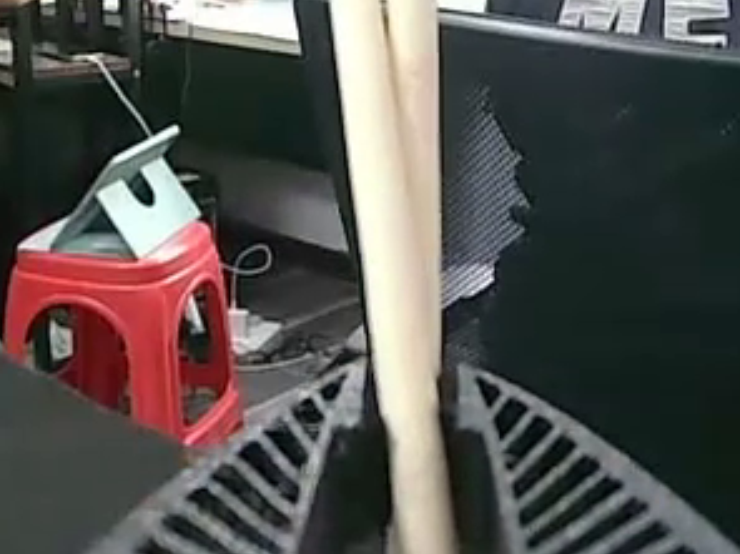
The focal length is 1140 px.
> Range to pixel (x=58, y=249)?
a: 7.7 ft
b: 5.1 ft
b
> Please determine how far apart pixel (x=8, y=73) and pixel (x=26, y=304) are.
a: 3.7 ft
b: 1.8 ft
b
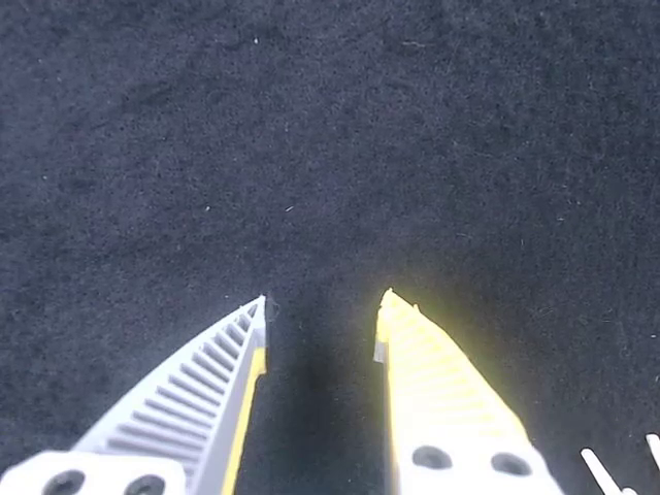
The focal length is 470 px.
> Range to pixel (x=263, y=336)?
a: 0.5 ft
b: 0.4 ft
b
> Please determine how far apart pixel (x=134, y=228) and pixel (x=461, y=37) are.
a: 0.8 ft
b: 0.4 ft
b
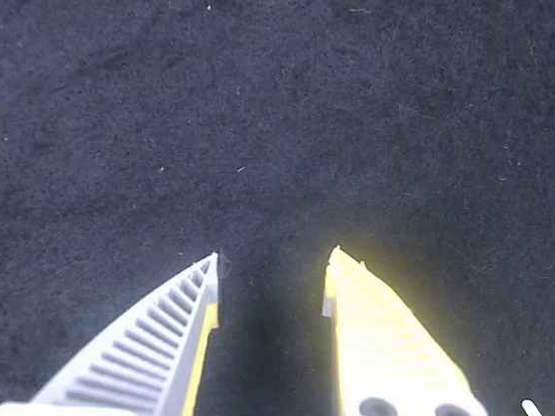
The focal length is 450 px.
> Range to pixel (x=457, y=280)?
a: 1.0 ft
b: 0.6 ft
b
> Please determine how far apart pixel (x=375, y=353) and pixel (x=476, y=55) are.
a: 0.8 ft
b: 0.4 ft
b
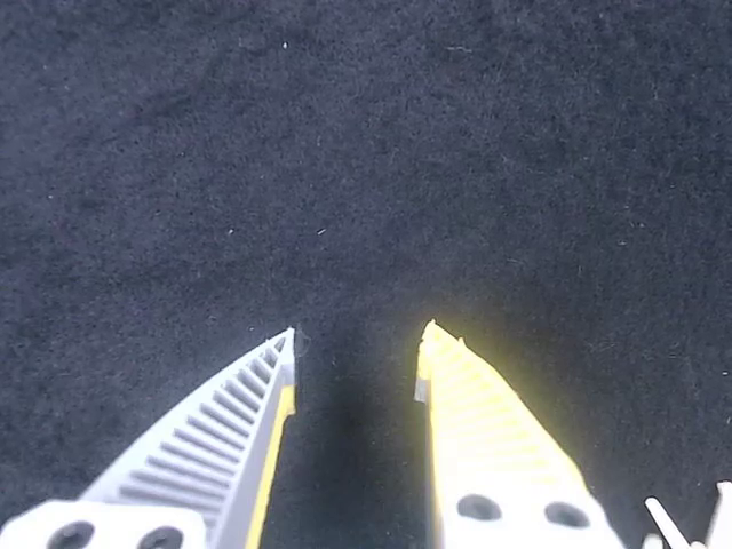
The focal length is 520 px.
> Range to pixel (x=227, y=205)?
a: 1.1 ft
b: 0.5 ft
b
> Please determine how far apart pixel (x=227, y=205) and pixel (x=630, y=359) are.
a: 0.9 ft
b: 0.5 ft
b
